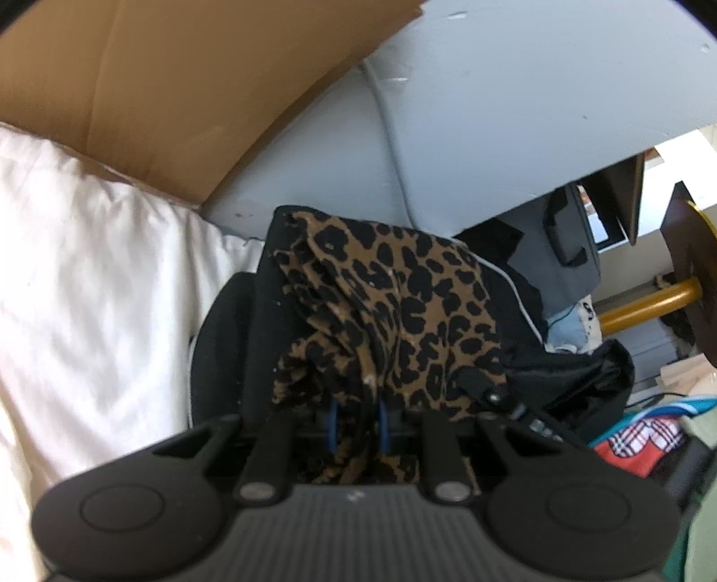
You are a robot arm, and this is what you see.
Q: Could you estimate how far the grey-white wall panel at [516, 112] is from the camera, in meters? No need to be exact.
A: 0.17 meters.
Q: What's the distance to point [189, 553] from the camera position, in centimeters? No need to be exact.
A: 4 centimeters.
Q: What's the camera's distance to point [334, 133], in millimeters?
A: 190 millimeters.
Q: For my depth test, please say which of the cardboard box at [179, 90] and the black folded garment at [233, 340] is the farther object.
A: The black folded garment.
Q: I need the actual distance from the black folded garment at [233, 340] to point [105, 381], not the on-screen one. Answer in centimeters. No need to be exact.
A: 8 centimeters.
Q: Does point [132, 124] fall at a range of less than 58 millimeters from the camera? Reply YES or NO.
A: NO.
